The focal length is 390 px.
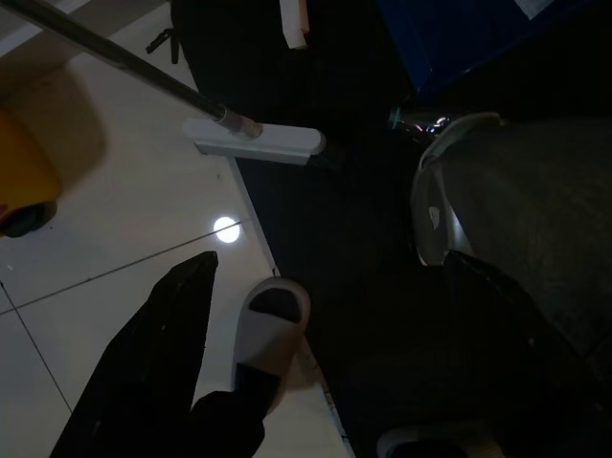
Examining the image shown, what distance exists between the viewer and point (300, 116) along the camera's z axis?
62.2 cm

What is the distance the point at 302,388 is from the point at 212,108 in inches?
19.19

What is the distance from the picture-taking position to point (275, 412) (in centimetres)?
69.3

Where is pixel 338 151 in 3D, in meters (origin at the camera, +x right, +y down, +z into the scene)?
(0.050, -0.118, 0.595)

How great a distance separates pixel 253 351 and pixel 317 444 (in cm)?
21.9

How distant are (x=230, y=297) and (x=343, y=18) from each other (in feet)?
1.59

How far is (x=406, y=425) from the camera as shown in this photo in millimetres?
663

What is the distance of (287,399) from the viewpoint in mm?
687

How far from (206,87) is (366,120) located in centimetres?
26.8

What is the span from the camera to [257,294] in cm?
65.6

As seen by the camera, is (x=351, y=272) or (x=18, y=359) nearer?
(x=351, y=272)

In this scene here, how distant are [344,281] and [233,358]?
0.23 meters

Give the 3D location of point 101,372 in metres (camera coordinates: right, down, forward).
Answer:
(-0.036, 0.026, 0.069)

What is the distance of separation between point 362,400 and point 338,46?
580mm

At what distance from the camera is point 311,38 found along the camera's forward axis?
0.60 m

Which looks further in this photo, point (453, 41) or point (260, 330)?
point (260, 330)

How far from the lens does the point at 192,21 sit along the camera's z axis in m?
0.63

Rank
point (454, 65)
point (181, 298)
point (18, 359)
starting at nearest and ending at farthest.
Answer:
point (181, 298), point (454, 65), point (18, 359)

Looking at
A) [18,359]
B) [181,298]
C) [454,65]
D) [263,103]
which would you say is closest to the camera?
[181,298]

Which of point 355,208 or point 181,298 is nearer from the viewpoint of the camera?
point 181,298

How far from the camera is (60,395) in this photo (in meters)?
0.76

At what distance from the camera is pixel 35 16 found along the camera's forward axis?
258mm

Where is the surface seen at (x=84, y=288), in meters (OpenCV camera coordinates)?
(-0.410, 0.110, 0.724)
